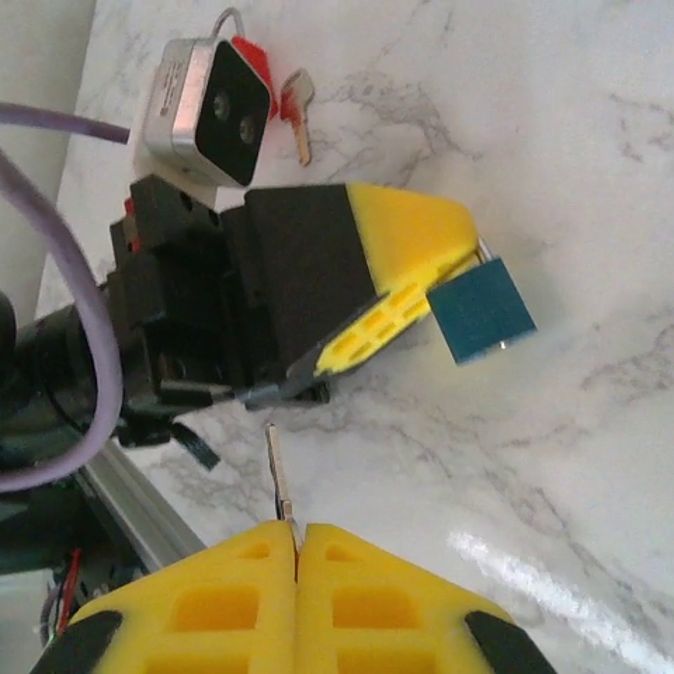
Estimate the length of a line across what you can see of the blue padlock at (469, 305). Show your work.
Real span ≈ 2.4 cm
Opposite edges: (438, 322), (512, 283)
Span in the image = √((512 - 438)² + (322 - 283)²) = 84 px
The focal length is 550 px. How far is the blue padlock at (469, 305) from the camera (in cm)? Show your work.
Depth = focal length · real span / span in the image = 550 · 2.4 / 84 = 15.7 cm
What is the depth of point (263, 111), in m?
0.21
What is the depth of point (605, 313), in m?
0.15
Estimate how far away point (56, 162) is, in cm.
63.4
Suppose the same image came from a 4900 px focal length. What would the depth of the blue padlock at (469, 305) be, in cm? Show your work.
Depth = focal length · real span / span in the image = 4900 · 2.4 / 84 = 140.0 cm
